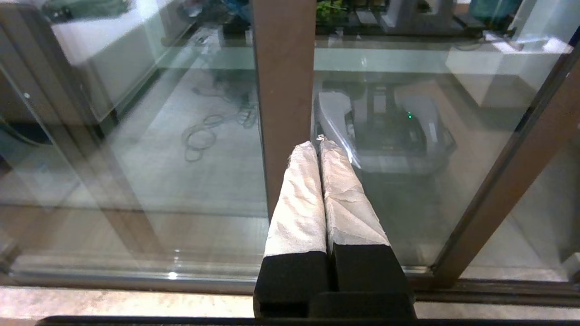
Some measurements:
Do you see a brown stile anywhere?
yes
